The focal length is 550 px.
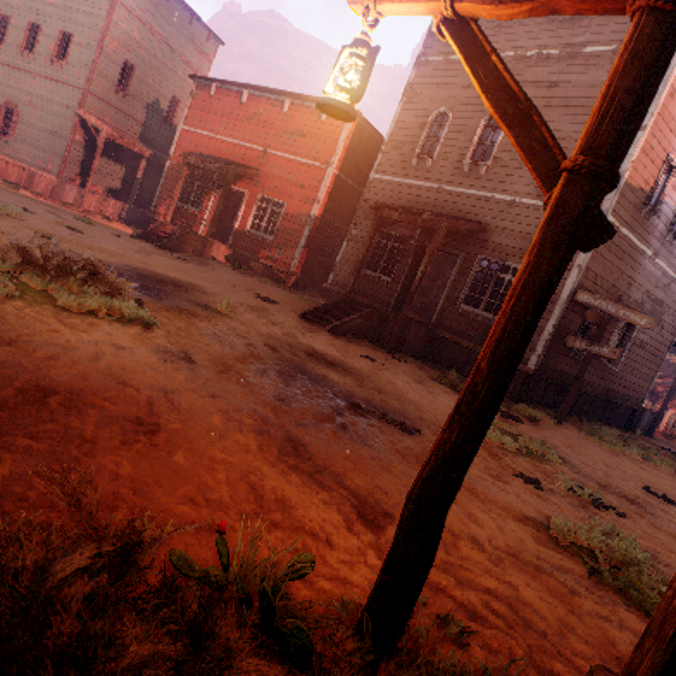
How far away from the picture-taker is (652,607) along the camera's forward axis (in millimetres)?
4433

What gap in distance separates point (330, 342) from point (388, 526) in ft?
27.9

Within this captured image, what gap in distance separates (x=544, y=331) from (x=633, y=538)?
28.4ft

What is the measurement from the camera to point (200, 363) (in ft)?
20.8

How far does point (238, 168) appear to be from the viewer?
802 inches

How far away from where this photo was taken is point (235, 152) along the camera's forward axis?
22162 millimetres

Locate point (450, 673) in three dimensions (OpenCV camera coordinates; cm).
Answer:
(47, 145, 245)

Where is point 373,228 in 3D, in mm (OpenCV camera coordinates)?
(932, -3177, 16197)

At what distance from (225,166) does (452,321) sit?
1001cm

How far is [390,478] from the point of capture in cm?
508

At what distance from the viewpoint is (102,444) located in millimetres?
3364

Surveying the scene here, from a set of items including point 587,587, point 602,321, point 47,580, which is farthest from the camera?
point 602,321

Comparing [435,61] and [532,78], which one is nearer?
[532,78]

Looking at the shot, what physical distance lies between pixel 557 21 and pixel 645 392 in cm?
1194

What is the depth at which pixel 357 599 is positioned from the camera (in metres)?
2.79

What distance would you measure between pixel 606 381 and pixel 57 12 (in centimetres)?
2665

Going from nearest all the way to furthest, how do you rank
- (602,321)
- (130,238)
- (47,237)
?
(47,237), (602,321), (130,238)

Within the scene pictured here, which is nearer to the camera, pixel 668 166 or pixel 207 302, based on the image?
pixel 207 302

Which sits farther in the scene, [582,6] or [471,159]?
[471,159]

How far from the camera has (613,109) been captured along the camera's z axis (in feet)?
7.29

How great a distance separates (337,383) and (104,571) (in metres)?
6.53

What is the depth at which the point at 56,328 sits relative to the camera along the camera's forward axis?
528 cm

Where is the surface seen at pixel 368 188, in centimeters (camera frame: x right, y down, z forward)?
(93, -515, 1928)
